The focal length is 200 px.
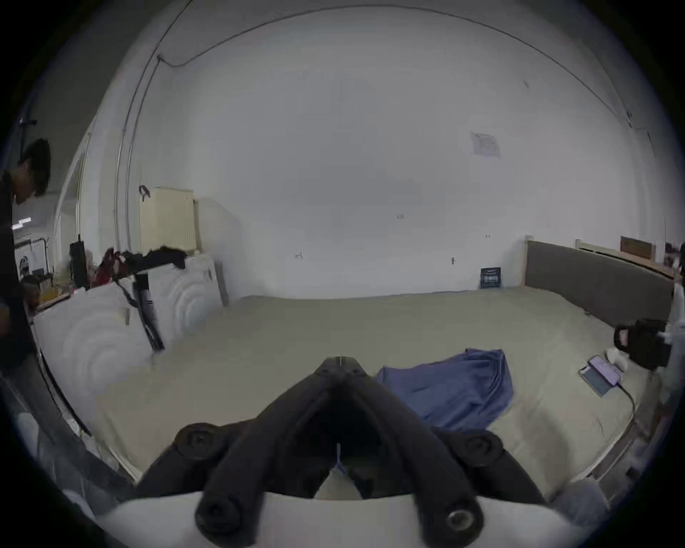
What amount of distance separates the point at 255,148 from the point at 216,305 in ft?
3.598

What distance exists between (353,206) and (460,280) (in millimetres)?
835

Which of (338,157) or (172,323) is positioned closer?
(172,323)

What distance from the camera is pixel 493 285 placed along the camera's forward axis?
1168 mm

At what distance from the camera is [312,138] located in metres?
1.077

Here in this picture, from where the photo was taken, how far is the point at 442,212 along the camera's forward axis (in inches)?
43.66

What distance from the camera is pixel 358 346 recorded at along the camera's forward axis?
2.196 feet

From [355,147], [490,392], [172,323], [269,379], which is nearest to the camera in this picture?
[490,392]

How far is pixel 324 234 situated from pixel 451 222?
2.614ft

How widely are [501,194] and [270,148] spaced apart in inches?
62.30

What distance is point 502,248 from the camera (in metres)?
1.107

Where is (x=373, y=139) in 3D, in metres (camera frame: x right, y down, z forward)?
(0.187, -0.828, 1.048)

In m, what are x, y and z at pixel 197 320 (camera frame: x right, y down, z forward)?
(-0.862, 0.268, 0.977)

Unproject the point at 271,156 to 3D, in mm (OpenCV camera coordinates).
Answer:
(-465, -771, 1124)

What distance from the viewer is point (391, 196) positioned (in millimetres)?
1121

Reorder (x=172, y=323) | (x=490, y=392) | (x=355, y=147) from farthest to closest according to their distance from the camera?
(x=355, y=147)
(x=172, y=323)
(x=490, y=392)

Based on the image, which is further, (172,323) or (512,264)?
(512,264)

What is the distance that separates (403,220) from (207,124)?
5.563 feet

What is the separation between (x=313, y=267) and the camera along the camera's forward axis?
49.74 inches

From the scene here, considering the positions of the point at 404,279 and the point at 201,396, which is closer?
the point at 201,396

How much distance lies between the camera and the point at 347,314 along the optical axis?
947 millimetres

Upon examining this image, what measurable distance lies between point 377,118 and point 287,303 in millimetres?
1273

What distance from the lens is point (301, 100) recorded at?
1.011 metres
